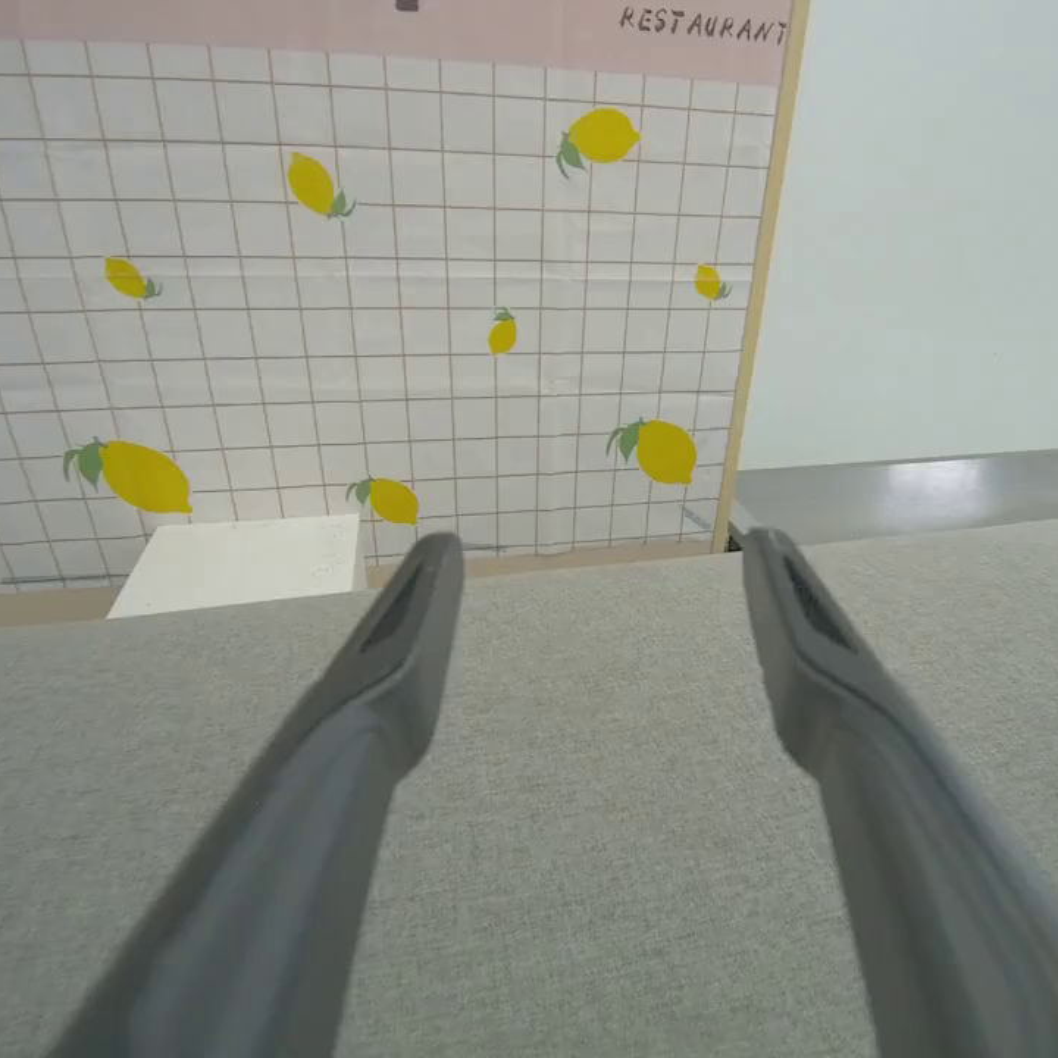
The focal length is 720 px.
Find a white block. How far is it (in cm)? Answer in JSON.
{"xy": [241, 566], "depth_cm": 73.3}
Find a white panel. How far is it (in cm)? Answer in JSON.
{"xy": [1036, 221], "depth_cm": 106.0}
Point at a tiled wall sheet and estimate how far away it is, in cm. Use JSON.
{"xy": [156, 294], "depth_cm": 67.6}
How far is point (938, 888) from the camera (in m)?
0.056
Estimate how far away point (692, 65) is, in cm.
69.3
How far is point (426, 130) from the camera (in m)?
0.666
